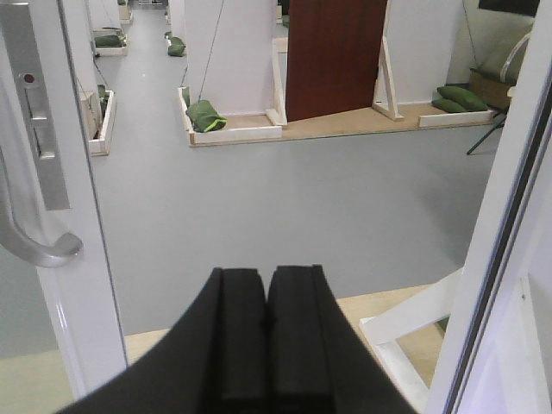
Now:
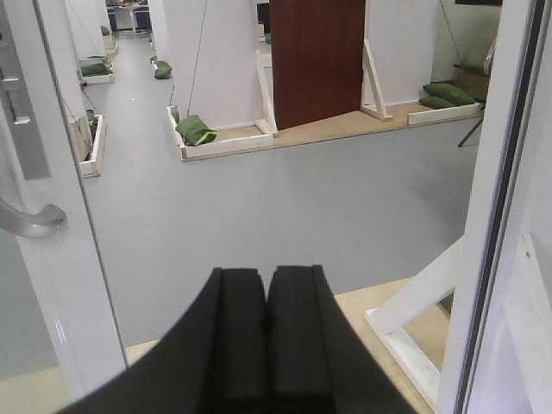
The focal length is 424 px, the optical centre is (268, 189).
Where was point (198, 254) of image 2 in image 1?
[200, 246]
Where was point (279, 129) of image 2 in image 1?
[289, 121]
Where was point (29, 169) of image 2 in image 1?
[50, 201]
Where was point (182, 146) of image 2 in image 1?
[191, 131]
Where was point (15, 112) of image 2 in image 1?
[40, 148]
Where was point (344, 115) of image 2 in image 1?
[355, 111]
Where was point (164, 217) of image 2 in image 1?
[169, 205]
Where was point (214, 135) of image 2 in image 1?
[223, 123]
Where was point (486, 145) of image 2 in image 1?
[494, 189]
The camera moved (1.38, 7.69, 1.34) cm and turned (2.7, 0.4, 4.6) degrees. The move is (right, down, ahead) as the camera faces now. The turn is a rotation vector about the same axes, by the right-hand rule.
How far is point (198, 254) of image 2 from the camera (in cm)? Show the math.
In image 1: (200, 246)
Lens distortion: small
With the camera's turn undone = (200, 246) rotated by (-2.7, -0.4, -4.6) degrees = (202, 272)
Disparity in y = 272 − 254 = 18 px
Pixels from centre = 272 − 189 = 83 px
Depth = (focal length × move down − pixels from centre × move ahead) ÷ disparity = (424 × 7.69 − 83 × 1.34) ÷ 18 = (3260.56 − 111.22) ÷ 18 = 3149.34 ÷ 18 = 175.0 cm
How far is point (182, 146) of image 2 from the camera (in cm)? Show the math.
In image 1: (191, 131)
Lens distortion: small
With the camera's turn undone = (191, 131) rotated by (-2.7, -0.4, -4.6) degrees = (185, 158)
Disparity in y = 158 − 146 = 12 px
Pixels from centre = 158 − 189 = -31 px
Depth = (focal length × move down − pixels from centre × move ahead) ÷ disparity = (424 × 7.69 − (-31) × 1.34) ÷ 12 = (3260.56 − (-41.54)) ÷ 12 = 3302.1 ÷ 12 = 275.2 cm
